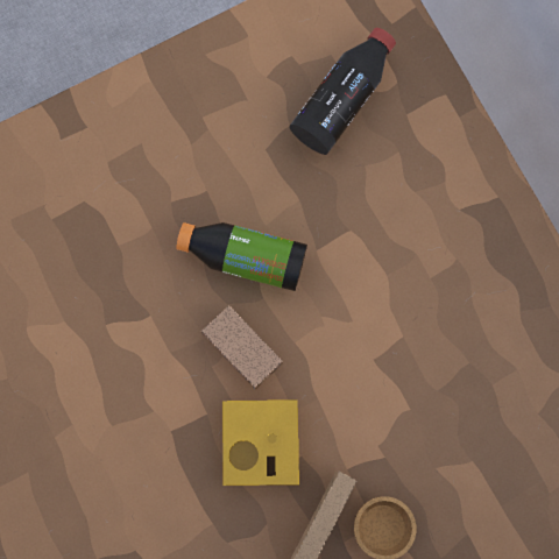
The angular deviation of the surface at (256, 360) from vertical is 90 deg.
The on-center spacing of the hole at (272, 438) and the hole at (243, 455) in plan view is 34mm.
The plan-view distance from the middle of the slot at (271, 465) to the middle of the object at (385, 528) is 134mm.
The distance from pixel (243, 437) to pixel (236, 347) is 95mm.
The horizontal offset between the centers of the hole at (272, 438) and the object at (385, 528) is 149mm.
